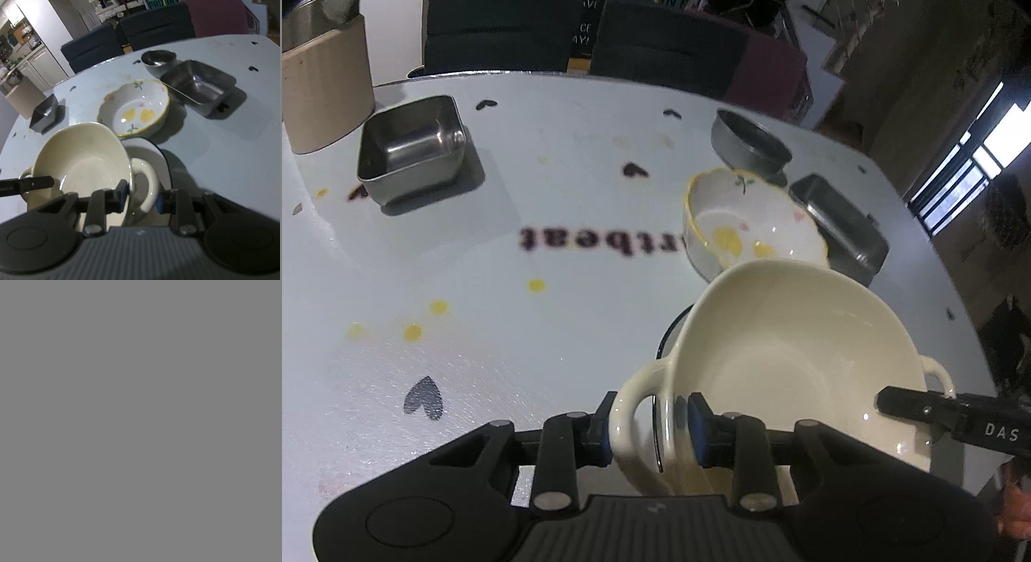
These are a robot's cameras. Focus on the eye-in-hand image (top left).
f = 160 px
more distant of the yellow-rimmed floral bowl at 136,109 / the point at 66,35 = point at 66,35
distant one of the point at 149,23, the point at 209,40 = point at 149,23
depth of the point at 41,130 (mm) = 455
